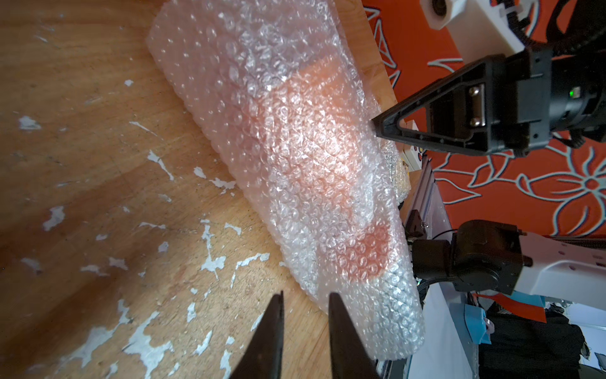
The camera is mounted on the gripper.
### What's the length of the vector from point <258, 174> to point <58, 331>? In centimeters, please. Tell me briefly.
Somewhere around 11.8 cm.

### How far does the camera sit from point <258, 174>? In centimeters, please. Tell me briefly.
14.1 cm, roughly.

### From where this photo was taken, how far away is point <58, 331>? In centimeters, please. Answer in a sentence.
That's 9.9 cm.

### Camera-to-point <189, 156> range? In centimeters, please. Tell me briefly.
Around 15.2 cm.

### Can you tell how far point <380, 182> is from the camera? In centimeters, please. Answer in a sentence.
Point <380, 182> sits about 17.8 cm away.

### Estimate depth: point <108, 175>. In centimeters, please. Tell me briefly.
Maybe 12.0 cm.

